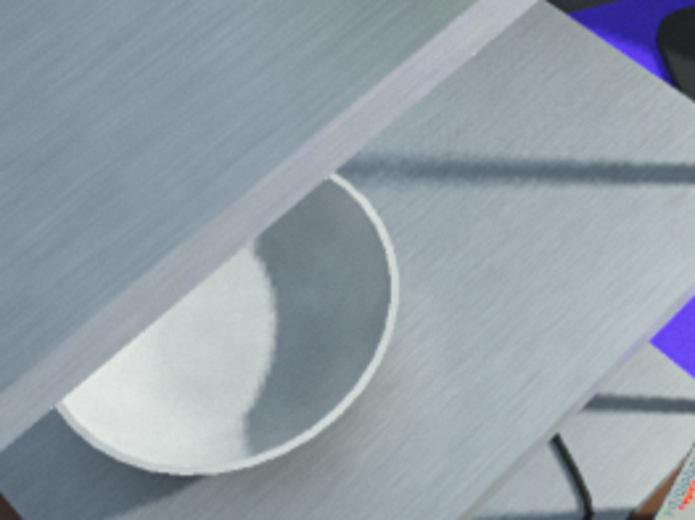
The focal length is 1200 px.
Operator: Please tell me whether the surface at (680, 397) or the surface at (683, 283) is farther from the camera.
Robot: The surface at (680, 397)
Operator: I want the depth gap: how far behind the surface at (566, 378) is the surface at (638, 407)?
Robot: 24.9 cm
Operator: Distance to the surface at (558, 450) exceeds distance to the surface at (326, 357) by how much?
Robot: 22.5 cm
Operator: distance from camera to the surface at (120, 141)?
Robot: 22.6 cm
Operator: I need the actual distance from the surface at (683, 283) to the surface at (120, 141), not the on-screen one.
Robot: 29.9 cm
